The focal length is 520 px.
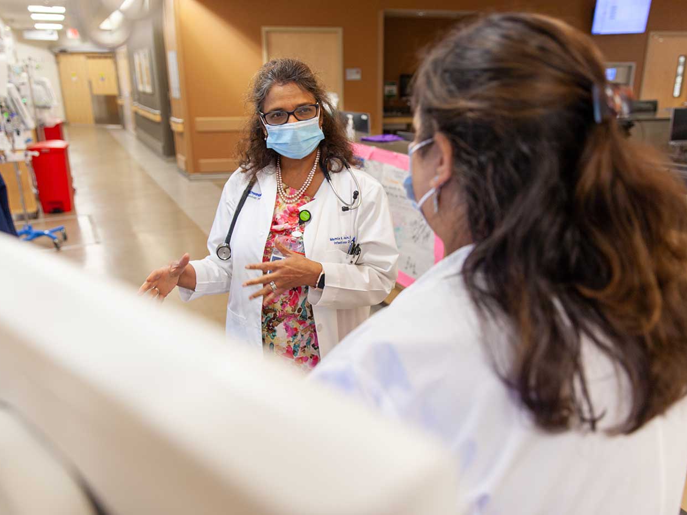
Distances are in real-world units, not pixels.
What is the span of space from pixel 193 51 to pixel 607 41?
7.43 m

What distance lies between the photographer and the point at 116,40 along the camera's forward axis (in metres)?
11.8

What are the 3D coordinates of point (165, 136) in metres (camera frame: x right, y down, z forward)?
(-3.45, -2.36, 10.02)

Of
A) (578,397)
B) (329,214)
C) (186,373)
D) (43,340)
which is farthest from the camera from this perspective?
(329,214)

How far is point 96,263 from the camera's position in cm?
457

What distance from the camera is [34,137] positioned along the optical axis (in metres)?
9.63

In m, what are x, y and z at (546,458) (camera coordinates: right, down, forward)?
(0.22, 0.22, 0.58)

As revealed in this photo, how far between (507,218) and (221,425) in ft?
1.56

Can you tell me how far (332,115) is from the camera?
179cm

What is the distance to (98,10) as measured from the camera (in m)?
8.89

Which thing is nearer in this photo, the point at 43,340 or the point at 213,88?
the point at 43,340

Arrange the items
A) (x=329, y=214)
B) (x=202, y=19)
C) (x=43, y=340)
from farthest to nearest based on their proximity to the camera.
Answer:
(x=202, y=19) → (x=329, y=214) → (x=43, y=340)

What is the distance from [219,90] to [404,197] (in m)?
5.78

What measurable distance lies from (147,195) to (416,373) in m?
7.27

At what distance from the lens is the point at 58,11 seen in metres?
12.0

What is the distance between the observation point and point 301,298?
1.61 m

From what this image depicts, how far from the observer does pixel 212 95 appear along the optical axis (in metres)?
8.02

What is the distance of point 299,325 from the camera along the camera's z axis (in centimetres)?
161

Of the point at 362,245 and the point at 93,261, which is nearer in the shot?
the point at 362,245

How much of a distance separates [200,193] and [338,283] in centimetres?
618

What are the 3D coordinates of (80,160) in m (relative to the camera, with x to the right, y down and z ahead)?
(-5.21, -1.91, 10.20)

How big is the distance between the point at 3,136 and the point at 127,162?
4.74 meters

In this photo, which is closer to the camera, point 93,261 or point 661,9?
point 93,261
